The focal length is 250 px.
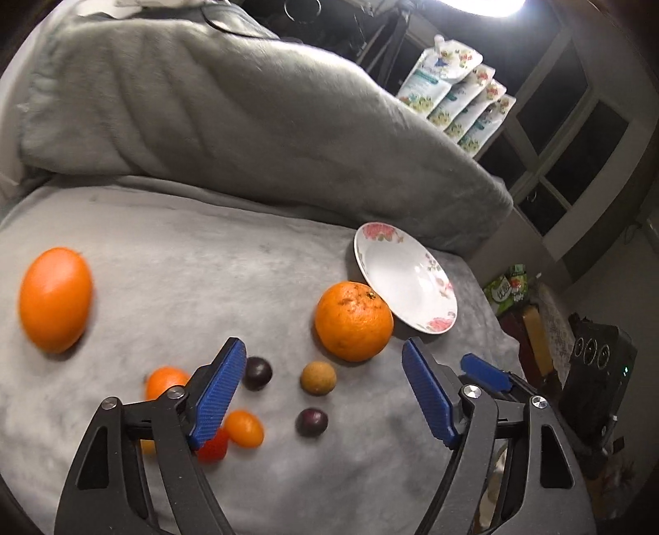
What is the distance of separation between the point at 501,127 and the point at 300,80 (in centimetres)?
153.6

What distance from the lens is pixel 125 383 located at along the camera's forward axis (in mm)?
122

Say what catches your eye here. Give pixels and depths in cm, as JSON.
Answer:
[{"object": "empty white flowered plate", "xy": [412, 284], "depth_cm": 35.4}, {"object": "big orange", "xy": [353, 321], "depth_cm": 19.9}, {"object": "red fruit", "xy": [214, 449], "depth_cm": 11.3}, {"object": "grey cushion", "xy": [247, 111], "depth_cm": 19.9}, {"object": "tan longan", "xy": [318, 377], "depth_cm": 18.2}]

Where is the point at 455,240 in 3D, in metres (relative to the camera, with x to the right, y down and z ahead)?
(0.272, -0.069, 0.474)

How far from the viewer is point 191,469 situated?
4.2cm

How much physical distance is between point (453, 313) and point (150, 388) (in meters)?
0.345

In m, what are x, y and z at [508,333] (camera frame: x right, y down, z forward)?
(0.656, 0.215, 0.713)

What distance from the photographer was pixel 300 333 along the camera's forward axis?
22.4 centimetres

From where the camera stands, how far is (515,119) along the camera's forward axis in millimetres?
994

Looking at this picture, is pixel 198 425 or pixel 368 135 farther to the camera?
pixel 368 135

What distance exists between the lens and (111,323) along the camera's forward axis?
0.139m

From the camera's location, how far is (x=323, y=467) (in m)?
0.149

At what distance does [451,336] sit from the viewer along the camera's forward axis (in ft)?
1.081

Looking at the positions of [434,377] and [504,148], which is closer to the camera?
[434,377]

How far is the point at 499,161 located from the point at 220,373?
75.38 inches

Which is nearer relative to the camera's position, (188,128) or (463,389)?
(463,389)

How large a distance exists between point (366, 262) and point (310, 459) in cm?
23.4

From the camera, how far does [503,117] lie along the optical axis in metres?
0.408
